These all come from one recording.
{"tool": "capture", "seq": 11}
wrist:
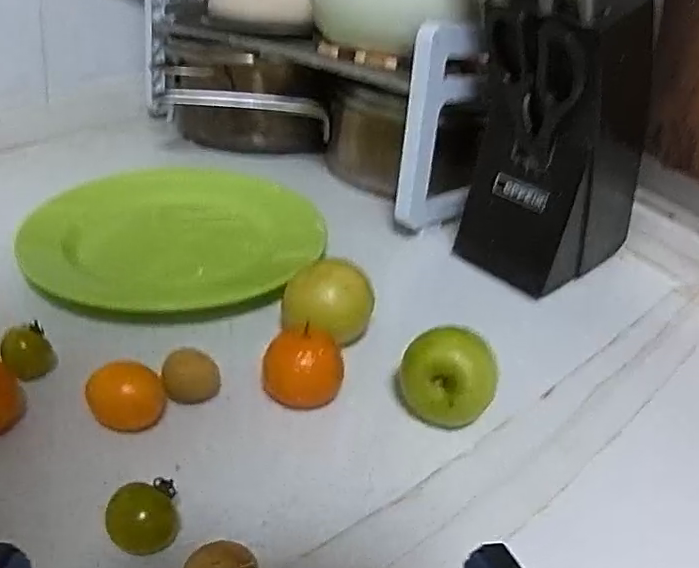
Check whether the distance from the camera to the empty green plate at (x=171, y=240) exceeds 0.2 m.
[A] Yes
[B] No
A

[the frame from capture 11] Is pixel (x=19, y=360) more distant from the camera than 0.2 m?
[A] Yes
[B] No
A

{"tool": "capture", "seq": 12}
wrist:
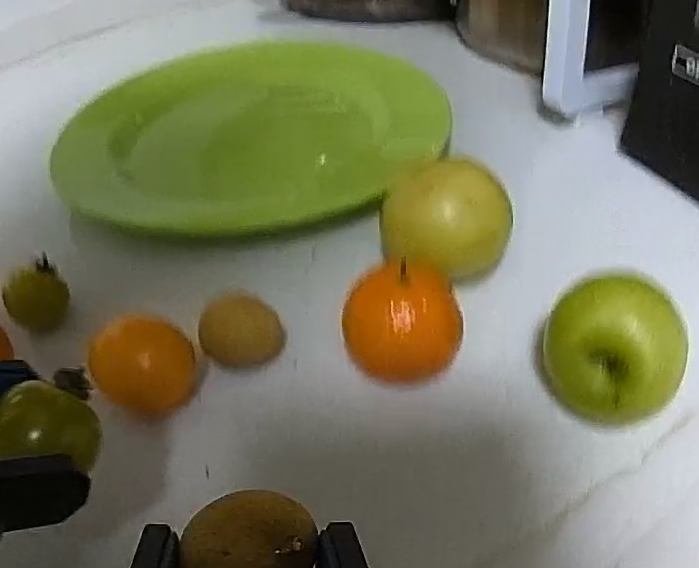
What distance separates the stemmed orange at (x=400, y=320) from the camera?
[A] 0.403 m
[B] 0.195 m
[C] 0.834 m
B

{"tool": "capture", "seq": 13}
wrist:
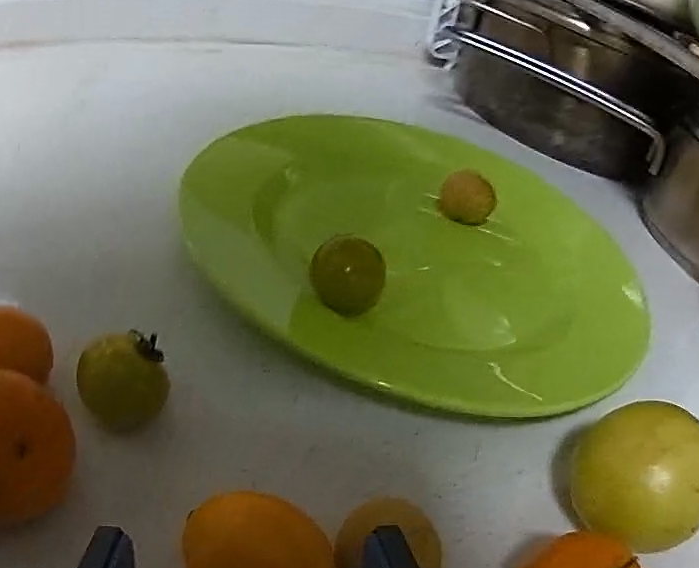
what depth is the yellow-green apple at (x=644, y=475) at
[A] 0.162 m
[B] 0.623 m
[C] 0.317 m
A

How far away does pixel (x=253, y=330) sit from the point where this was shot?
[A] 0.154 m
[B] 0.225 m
B

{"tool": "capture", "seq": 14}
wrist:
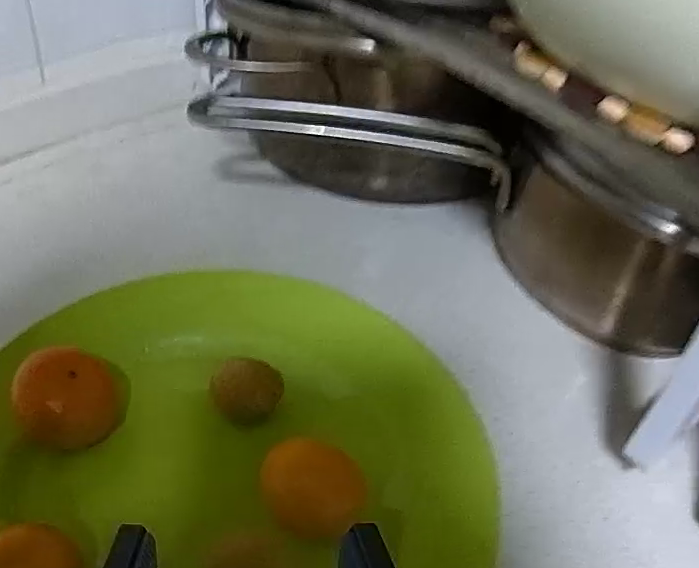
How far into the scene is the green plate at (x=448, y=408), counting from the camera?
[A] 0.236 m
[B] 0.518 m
A

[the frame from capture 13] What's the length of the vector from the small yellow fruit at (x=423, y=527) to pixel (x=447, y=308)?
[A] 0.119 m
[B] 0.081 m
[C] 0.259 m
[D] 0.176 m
A

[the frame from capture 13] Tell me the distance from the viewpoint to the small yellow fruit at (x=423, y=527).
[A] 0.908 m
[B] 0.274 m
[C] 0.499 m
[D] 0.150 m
D

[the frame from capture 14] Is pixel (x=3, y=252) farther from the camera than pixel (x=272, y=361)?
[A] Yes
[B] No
A

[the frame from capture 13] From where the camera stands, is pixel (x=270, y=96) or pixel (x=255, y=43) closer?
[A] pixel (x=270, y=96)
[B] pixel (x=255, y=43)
A

